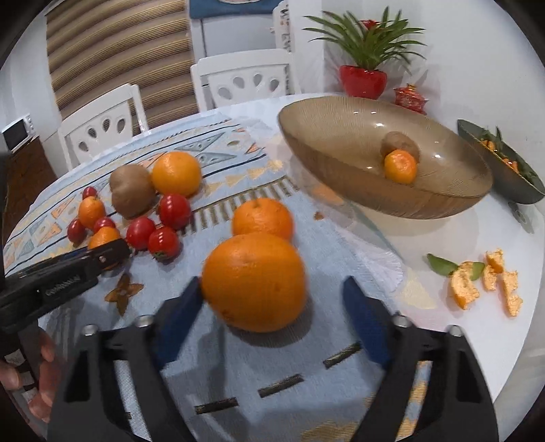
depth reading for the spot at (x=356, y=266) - 14 cm
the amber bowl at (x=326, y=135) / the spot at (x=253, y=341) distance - 28 cm
